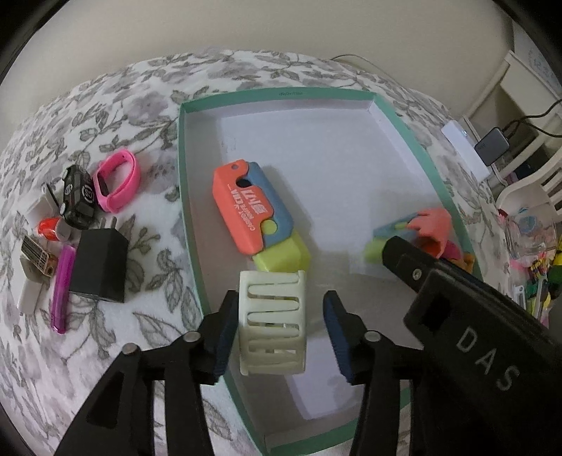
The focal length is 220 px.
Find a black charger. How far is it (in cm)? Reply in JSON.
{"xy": [100, 268], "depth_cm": 10.6}
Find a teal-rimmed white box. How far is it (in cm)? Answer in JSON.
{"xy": [183, 175], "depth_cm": 13.6}
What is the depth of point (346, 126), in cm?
20.8
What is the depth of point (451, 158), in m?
0.24
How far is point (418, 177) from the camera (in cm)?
19.3
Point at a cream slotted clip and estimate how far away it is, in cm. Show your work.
Location: (272, 322)
Opposite edges: (238, 323), (305, 322)
Span in the image = sqrt((305 - 238)^2 + (323 - 322)^2) = 67 px
Physical span ≈ 3.0 cm
Depth = focal length * physical span / span in the image = 220 * 3.0 / 67 = 9.9 cm
